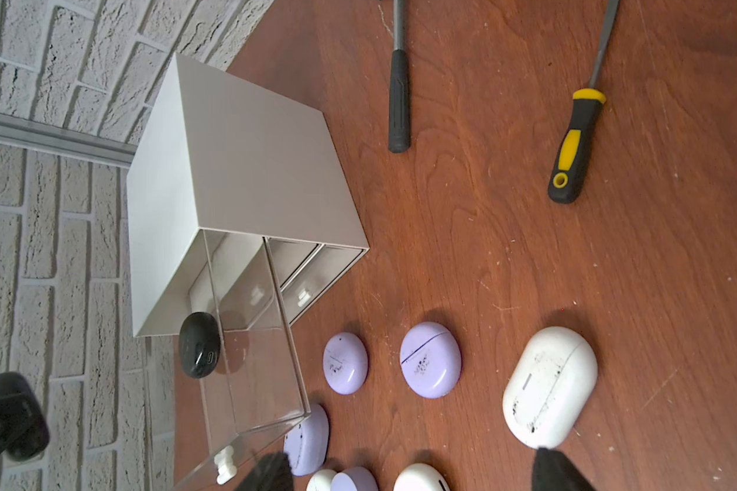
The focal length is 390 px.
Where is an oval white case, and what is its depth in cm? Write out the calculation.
Pixel: (552, 381)
Opposite edges: (522, 442), (576, 333)
Size in pixels = sqrt((576 - 522)^2 + (442 - 333)^2) = 122 px
Real size ≈ 6.5 cm
Depth = focal length * real size / size in pixels = 390 * 6.5 / 122 = 20.8 cm
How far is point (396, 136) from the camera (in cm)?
32.7
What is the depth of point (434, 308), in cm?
29.8
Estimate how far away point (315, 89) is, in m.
0.437
